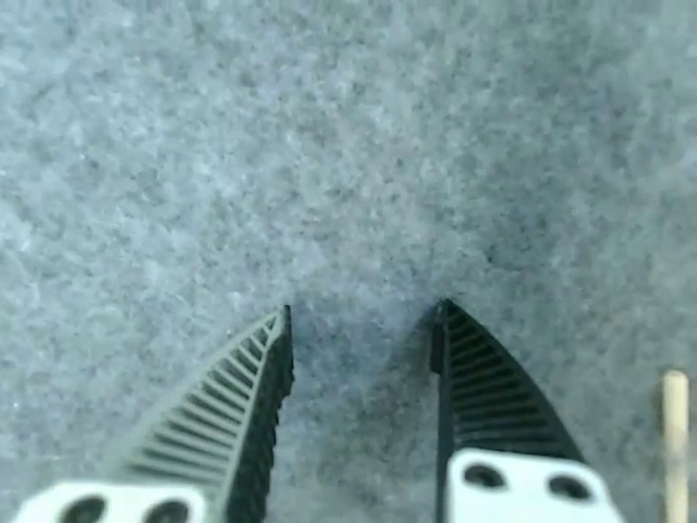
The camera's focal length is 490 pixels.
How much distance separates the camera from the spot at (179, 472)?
3.0 in

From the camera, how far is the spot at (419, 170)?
4.6 in

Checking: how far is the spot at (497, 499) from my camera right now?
2.7 in

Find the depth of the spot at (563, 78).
4.4 in

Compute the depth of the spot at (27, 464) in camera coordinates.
5.2 in

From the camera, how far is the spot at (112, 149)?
4.4 in

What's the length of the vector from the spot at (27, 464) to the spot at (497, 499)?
5.0 in

